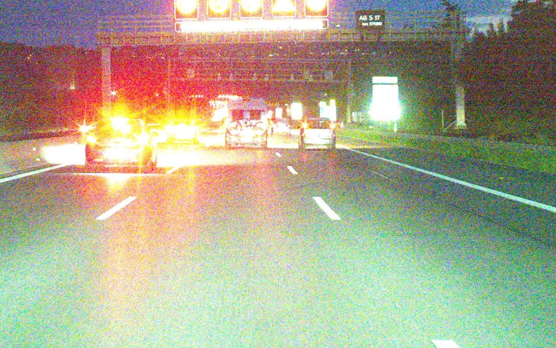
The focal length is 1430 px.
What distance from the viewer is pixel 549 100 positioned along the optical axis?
67.1m

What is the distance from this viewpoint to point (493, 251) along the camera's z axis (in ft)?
53.9

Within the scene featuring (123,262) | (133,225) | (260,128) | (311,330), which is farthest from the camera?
(260,128)

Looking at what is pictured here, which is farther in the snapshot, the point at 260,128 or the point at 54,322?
the point at 260,128

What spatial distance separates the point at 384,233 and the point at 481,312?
7.57 meters

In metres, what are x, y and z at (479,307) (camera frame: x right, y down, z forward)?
(1.63, 1.07, 11.61)

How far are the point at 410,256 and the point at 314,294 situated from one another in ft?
12.1

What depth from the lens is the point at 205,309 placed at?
11204mm

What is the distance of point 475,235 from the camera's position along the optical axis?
1868 cm

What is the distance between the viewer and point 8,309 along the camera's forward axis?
1110cm

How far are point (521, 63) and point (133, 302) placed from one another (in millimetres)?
62106

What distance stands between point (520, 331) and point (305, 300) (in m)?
2.16

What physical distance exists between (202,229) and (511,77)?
202 feet

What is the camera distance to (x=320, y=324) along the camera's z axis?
10.5 meters

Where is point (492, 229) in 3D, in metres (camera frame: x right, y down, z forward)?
(2.91, 0.75, 19.48)

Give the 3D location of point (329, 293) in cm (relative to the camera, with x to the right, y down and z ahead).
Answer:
(45, 102, 1237)

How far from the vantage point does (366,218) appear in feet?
70.7

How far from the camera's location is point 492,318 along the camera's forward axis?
11.0 meters

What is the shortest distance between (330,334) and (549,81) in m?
55.4

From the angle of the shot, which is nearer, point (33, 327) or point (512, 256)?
point (33, 327)

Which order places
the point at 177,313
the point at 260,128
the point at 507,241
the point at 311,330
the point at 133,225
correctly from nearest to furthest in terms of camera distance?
the point at 311,330, the point at 177,313, the point at 507,241, the point at 133,225, the point at 260,128

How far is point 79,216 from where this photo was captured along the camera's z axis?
21.3 m

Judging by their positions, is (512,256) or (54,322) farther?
(512,256)
